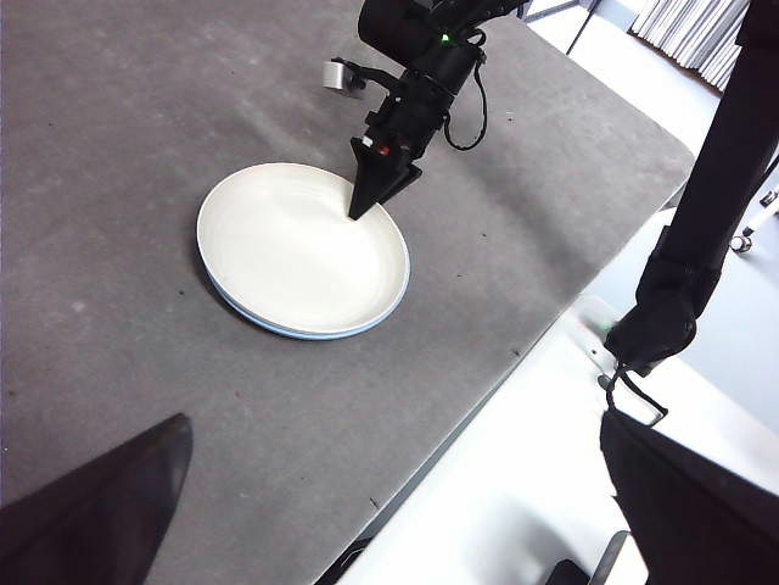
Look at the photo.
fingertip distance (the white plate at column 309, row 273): 16.9 inches.
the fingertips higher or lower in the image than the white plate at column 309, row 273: Lower.
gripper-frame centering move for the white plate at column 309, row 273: 3.5 inches to the left, 4.0 inches down.
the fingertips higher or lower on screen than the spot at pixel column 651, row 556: Higher.
